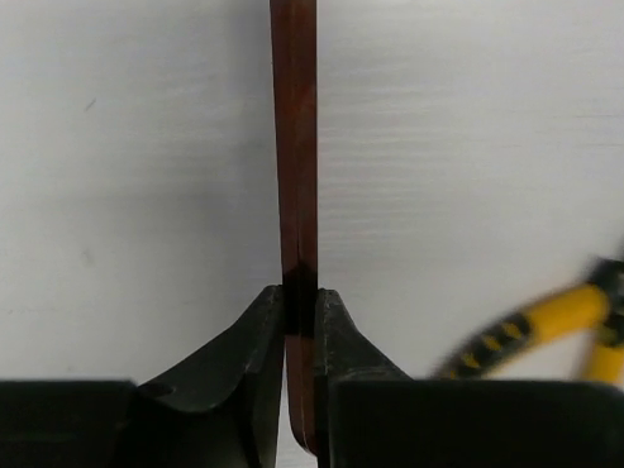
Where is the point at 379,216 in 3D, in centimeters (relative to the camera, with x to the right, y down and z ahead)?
(2.4, -0.6, 17.7)

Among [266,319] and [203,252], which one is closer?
[266,319]

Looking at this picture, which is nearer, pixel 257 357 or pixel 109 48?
pixel 257 357

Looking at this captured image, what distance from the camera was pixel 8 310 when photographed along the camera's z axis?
180 millimetres

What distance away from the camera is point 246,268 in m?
0.181

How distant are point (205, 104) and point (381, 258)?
0.082m

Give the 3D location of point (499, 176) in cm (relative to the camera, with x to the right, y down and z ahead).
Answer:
(6.6, -2.0, 17.4)

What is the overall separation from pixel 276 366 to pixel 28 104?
0.107 metres

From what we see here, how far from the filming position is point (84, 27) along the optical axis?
14.1 cm

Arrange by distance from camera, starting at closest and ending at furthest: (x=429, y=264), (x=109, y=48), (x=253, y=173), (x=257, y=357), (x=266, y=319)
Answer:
1. (x=257, y=357)
2. (x=266, y=319)
3. (x=109, y=48)
4. (x=253, y=173)
5. (x=429, y=264)

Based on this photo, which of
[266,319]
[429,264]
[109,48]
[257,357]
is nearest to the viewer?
[257,357]

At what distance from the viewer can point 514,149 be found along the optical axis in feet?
0.557

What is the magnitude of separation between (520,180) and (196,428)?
0.158 m

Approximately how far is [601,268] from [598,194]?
31mm

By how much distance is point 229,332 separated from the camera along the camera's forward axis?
0.107m

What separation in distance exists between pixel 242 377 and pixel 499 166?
128 mm

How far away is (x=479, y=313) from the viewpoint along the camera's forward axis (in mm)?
201

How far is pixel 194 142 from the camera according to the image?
159mm

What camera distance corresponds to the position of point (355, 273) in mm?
186

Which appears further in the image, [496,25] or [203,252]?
[203,252]

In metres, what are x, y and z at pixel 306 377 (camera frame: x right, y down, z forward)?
(-0.001, 0.042, 0.143)

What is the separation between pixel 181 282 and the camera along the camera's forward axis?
0.594 ft

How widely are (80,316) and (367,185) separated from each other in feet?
0.380
